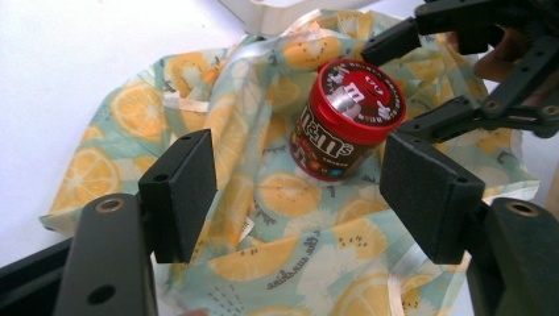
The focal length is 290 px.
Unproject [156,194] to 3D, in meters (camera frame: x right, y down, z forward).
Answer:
(-0.031, 0.009, 0.073)

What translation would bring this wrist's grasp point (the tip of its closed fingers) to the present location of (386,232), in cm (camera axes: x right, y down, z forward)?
(3.8, 2.7, 1.6)

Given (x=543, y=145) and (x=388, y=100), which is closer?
(x=388, y=100)

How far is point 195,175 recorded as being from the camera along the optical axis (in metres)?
0.09

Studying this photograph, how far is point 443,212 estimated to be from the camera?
0.253 ft

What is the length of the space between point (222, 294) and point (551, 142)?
0.42m

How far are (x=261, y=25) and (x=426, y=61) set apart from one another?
0.543ft

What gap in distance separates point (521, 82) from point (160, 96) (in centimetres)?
23.0

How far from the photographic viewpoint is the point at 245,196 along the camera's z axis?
167 mm

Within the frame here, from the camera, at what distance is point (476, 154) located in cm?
19.2

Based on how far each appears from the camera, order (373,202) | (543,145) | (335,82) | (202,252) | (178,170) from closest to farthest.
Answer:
(178,170) < (202,252) < (335,82) < (373,202) < (543,145)

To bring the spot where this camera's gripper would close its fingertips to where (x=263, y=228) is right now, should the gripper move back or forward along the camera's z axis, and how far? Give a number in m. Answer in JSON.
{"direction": "forward", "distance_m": 0.071}

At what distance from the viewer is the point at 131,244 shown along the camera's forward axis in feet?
0.19

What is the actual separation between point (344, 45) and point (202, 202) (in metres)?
0.16

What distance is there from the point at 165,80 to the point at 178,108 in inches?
1.24

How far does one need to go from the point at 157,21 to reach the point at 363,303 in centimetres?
30.6

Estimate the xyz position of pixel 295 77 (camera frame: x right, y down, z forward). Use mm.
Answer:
(13, -57, 204)

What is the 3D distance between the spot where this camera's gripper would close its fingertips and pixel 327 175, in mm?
108

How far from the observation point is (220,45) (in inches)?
11.50

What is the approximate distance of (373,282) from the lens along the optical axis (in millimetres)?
133

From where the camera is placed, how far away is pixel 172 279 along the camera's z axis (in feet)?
0.33

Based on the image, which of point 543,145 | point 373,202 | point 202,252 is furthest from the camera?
point 543,145

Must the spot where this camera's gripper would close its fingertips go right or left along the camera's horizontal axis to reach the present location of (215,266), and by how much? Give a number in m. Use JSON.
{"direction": "left", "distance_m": 0.036}

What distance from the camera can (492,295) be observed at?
0.205ft

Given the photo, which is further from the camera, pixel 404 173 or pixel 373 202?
pixel 373 202

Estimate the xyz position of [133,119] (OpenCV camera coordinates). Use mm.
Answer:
(-104, -28, 204)

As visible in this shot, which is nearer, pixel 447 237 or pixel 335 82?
pixel 447 237
